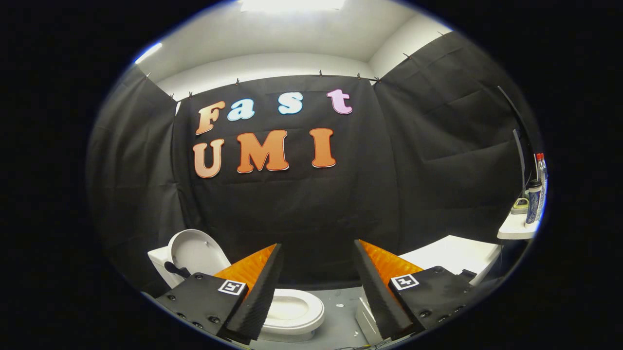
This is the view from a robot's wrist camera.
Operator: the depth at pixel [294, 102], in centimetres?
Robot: Approximately 121.1 cm.
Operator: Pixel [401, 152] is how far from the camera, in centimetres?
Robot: Approximately 114.1 cm.
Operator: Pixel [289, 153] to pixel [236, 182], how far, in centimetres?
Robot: Approximately 48.7 cm.
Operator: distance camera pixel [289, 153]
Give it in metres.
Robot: Approximately 1.173 m.
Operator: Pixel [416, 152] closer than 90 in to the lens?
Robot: Yes.
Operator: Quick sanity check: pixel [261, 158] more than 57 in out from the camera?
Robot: No.
